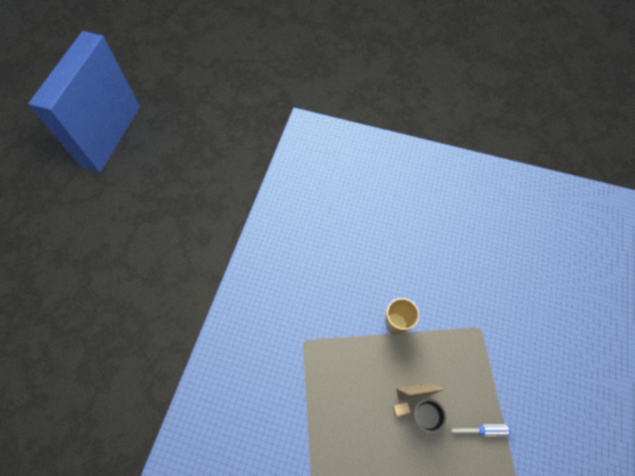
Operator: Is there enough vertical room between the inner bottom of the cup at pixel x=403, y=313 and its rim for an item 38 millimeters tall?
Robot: Yep
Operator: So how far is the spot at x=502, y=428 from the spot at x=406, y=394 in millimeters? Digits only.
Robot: 202
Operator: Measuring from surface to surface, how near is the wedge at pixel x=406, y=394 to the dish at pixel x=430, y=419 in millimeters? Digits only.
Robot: 6
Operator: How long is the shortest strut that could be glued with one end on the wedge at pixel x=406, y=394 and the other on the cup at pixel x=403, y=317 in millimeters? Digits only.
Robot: 100
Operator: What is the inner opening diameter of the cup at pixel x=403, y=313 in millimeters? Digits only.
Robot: 57
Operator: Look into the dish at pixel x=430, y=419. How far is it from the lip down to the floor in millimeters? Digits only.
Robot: 23
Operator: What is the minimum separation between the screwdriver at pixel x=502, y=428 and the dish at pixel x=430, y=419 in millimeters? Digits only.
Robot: 18
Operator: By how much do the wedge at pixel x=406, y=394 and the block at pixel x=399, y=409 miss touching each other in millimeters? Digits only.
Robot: 7
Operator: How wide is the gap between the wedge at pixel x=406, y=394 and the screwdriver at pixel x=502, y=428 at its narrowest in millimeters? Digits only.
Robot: 65
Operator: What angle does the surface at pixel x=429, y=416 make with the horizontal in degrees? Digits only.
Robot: 0
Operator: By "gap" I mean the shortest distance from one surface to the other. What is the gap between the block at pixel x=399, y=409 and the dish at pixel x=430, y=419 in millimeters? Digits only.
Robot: 7
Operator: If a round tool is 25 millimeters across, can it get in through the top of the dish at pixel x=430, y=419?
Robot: Yep
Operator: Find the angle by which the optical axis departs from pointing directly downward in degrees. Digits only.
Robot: 25
